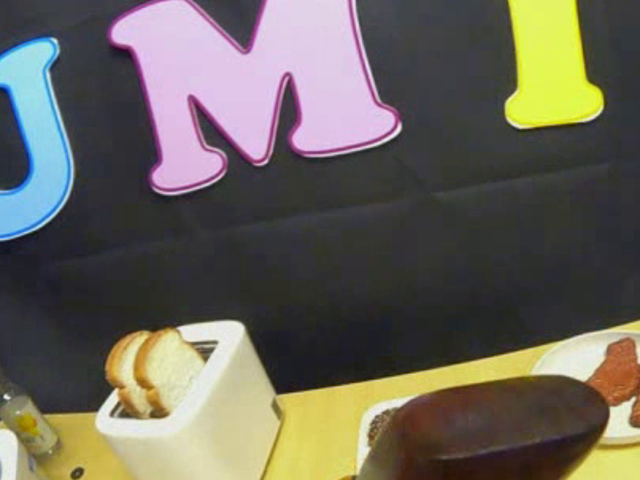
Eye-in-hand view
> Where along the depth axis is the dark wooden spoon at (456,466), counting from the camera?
~59 mm
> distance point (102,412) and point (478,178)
~593 mm
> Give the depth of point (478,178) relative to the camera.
~702 mm
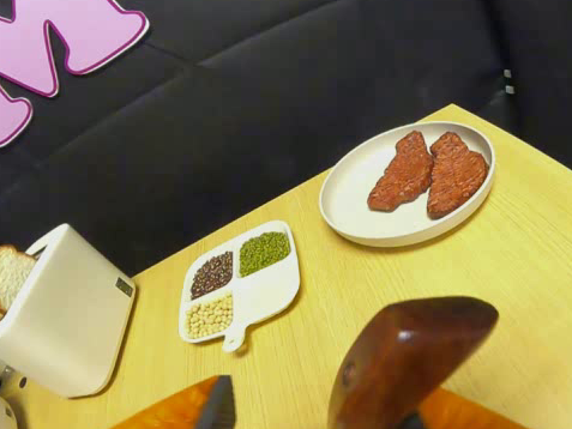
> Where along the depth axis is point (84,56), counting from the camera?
~500 mm
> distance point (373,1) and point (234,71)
~276 mm
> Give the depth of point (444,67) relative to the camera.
~636 mm
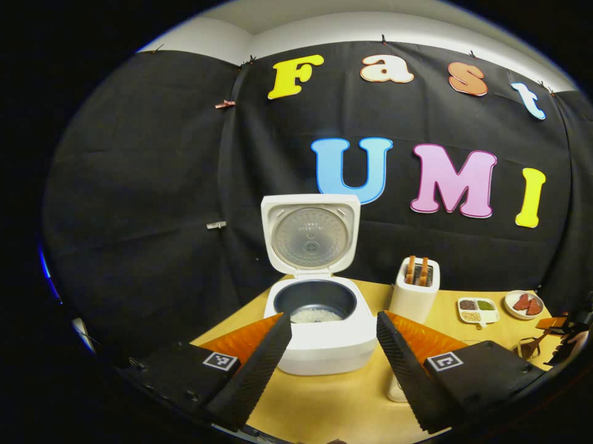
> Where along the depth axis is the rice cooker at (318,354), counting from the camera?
~254 mm
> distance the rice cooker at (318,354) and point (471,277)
~750 mm
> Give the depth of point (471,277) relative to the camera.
~548 mm
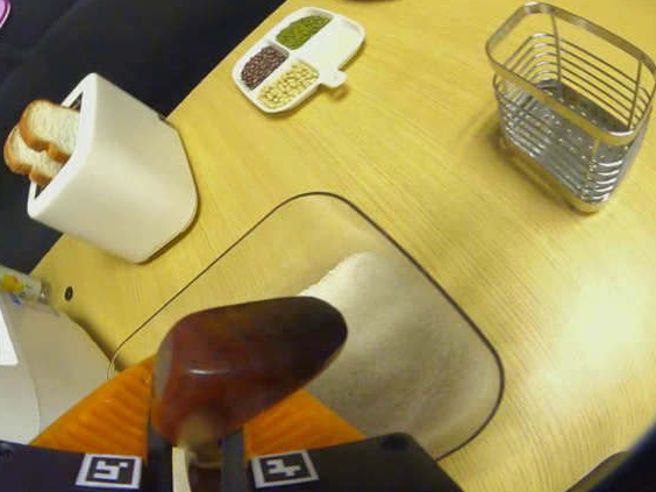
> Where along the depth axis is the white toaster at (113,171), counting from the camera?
~290 mm
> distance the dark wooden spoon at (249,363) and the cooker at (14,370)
~244 mm
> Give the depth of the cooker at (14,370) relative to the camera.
~189 mm
